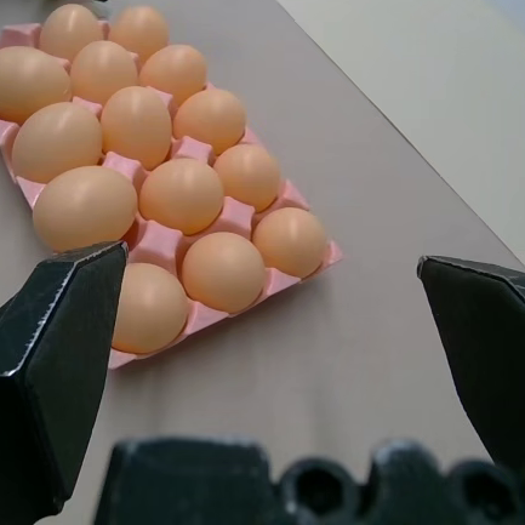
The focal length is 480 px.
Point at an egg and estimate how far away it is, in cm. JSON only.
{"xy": [86, 206], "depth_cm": 20.8}
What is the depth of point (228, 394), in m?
0.220
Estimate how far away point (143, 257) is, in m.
0.223
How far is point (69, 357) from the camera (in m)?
0.069
